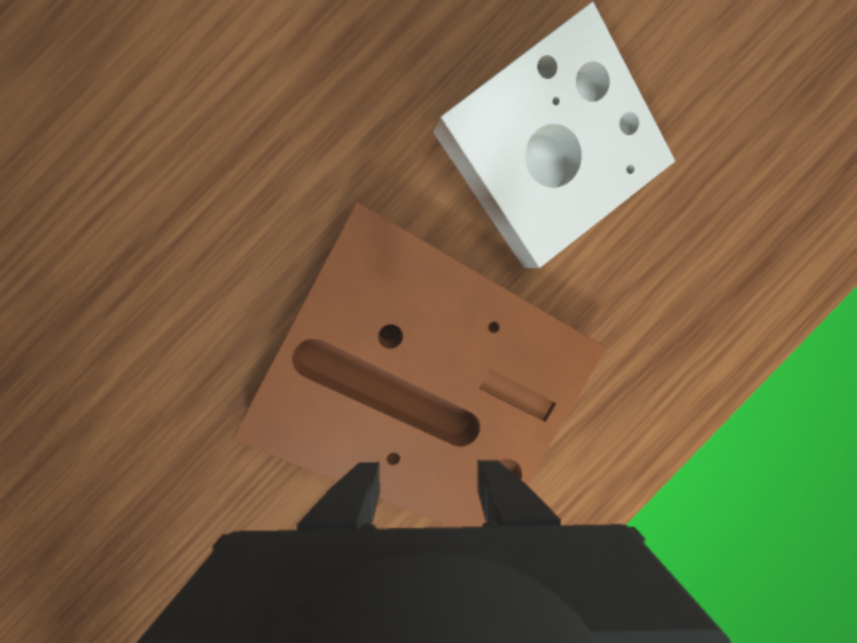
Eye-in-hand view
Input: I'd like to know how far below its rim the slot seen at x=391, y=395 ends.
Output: roughly 20 mm
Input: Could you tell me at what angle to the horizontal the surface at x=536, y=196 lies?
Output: roughly 0°
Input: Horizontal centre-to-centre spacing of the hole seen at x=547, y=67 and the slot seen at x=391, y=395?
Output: roughly 222 mm
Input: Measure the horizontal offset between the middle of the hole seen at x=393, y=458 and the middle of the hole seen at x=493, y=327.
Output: roughly 108 mm
